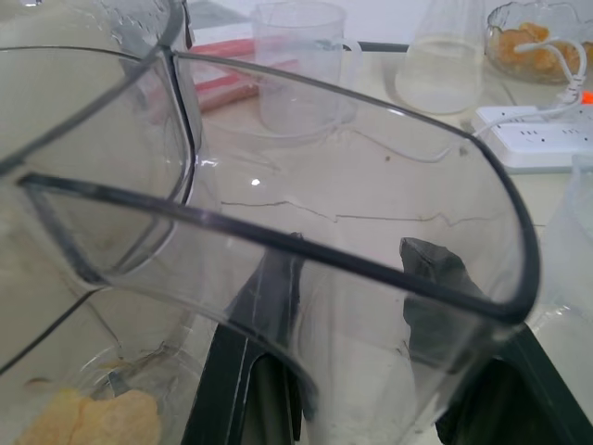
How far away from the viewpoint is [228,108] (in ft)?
1.211

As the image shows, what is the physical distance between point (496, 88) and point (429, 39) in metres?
0.116

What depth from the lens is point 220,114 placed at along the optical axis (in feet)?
1.185

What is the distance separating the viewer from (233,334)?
0.199 feet

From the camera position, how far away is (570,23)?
0.477m

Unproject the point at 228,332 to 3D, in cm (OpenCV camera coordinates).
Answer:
(-1.1, 1.9, 6.2)

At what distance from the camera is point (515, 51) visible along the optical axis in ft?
1.544

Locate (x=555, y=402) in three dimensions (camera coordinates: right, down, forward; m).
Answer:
(0.041, 0.029, 0.057)

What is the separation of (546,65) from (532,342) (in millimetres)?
545

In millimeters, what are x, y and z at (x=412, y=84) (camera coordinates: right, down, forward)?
(139, -159, 422)

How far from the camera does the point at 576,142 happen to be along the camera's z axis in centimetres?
34.9

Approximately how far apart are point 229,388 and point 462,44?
0.473m

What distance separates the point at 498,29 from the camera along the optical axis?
0.492m

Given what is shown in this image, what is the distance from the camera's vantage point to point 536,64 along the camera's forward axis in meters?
0.470

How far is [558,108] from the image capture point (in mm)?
388
